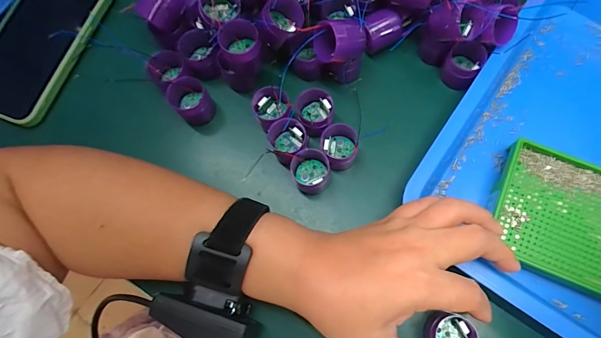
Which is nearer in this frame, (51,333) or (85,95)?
(51,333)

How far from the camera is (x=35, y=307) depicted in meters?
0.189

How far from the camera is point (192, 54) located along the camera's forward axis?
1.073ft

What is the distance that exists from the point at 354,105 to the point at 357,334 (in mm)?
195

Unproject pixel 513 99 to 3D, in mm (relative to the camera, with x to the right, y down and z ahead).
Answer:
(182, -59, 295)

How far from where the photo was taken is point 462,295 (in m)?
0.197

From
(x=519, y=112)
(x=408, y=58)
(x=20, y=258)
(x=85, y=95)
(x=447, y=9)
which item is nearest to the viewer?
(x=20, y=258)

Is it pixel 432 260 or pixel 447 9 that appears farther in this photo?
pixel 447 9

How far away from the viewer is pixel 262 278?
0.218 m

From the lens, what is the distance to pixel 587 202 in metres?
0.251

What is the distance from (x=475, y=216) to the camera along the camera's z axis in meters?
0.220

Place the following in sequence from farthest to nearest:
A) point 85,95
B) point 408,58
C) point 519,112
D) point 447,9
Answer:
1. point 85,95
2. point 408,58
3. point 519,112
4. point 447,9

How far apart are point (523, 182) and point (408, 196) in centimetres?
9.2

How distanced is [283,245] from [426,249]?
3.44 inches

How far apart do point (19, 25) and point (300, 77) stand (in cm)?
27.8

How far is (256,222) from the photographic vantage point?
0.761 ft

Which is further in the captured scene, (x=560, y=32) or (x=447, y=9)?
(x=560, y=32)

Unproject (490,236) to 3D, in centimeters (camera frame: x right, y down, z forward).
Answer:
(11.5, 4.1, 20.6)

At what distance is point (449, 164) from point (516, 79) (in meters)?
0.100

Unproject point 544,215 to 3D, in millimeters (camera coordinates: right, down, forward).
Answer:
(182, 35, 251)

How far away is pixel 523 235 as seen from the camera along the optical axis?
0.248m

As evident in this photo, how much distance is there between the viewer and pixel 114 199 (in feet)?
0.765

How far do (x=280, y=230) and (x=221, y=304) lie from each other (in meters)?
0.063
